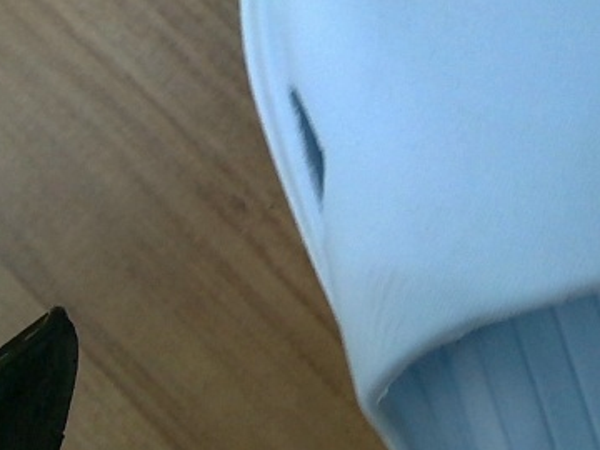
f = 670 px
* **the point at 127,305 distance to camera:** 16.3 centimeters
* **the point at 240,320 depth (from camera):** 15.9 centimeters
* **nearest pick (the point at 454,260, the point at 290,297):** the point at 454,260
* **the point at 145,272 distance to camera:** 16.1 centimeters
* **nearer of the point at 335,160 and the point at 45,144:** the point at 335,160
